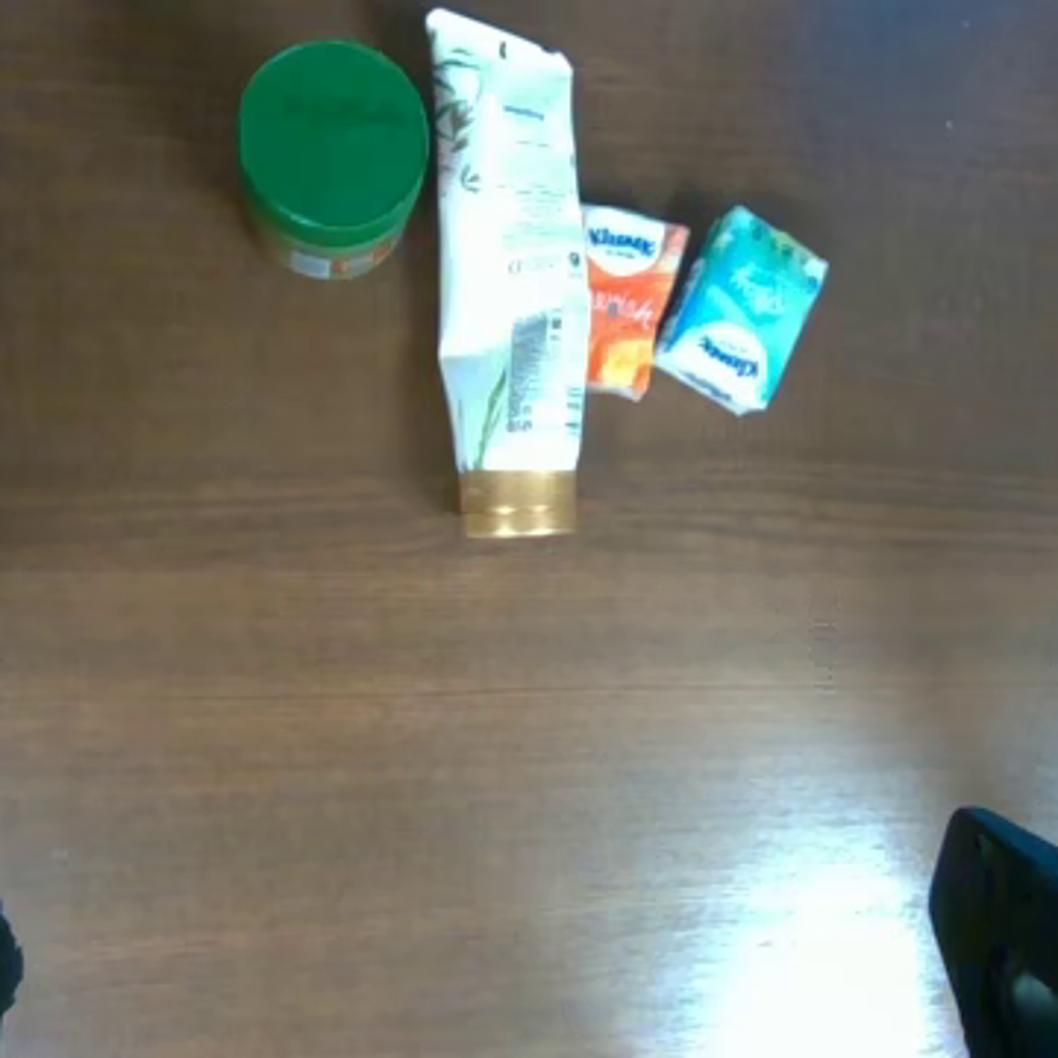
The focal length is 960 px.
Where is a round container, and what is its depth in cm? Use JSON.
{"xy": [333, 116], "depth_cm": 32.7}
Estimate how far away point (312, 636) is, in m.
0.416
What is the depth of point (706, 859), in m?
0.449
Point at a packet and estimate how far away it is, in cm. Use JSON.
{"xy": [633, 245], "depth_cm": 40.6}
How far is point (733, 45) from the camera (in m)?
0.438
